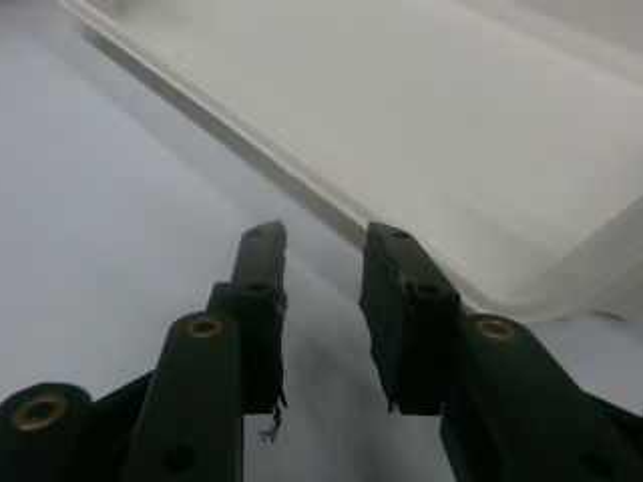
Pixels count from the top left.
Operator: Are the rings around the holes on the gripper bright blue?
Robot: No, the rings are a brassy gold colour.
Operator: How much distance separates the camera from the white tray located at (479, 121) in inches?
Robot: 7.6
Operator: Tell me the distance from the viewpoint to the point located at (7, 201). I need it in inches.
Robot: 5.6
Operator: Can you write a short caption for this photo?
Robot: A robot gripper with its jaws open reaches toward the edge of an empty tray.
Operator: Is the spot at (555, 91) more remote from the camera than the spot at (344, 213)? True or false?
Robot: True
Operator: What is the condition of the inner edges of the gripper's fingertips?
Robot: Ragged and worn
